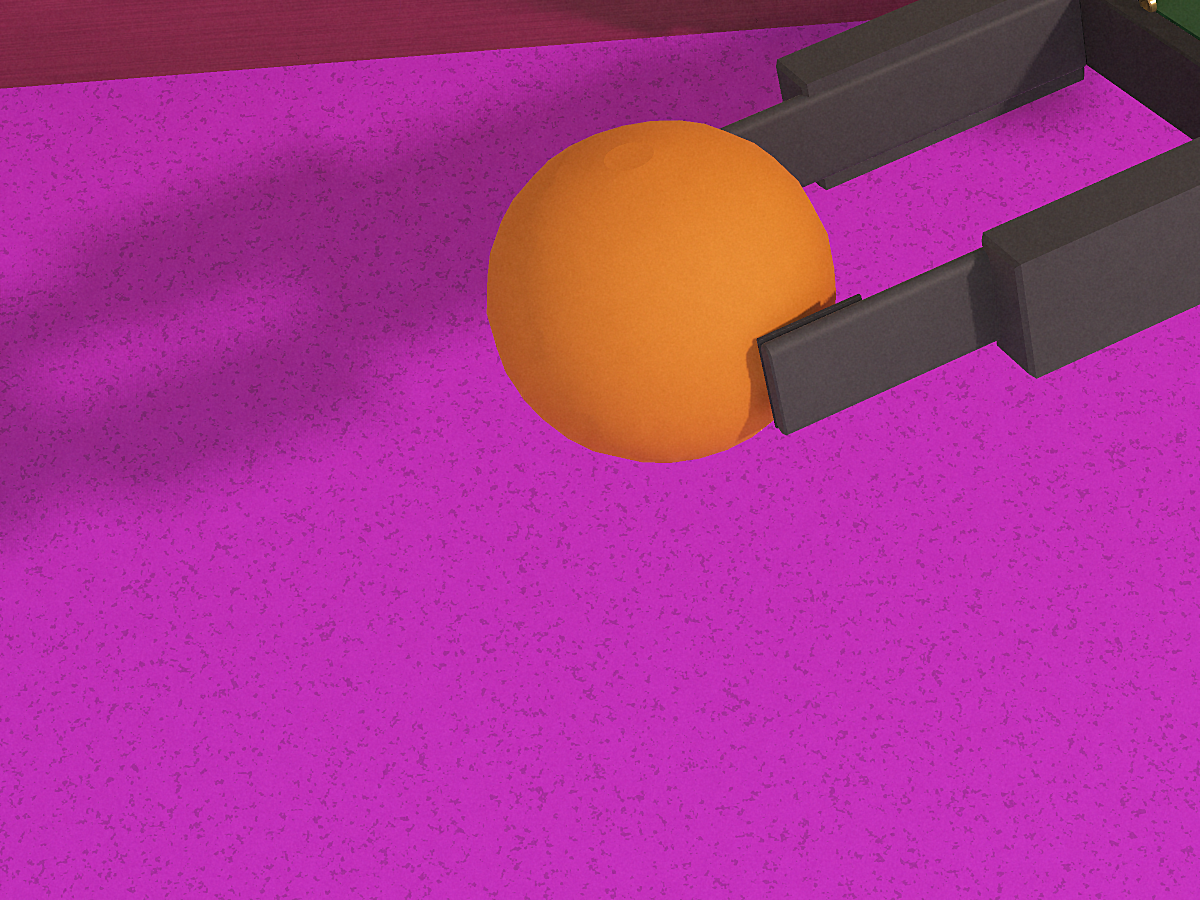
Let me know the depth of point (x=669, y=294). 50.7 cm.
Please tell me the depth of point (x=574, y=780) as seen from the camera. 75.7 cm.
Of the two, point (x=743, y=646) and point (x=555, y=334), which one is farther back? Point (x=743, y=646).
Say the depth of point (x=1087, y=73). 87.9 cm.
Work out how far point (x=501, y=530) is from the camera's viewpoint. 79.6 cm.
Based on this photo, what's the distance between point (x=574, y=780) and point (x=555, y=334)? 26.8 cm.
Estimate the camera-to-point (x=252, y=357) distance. 82.7 cm.
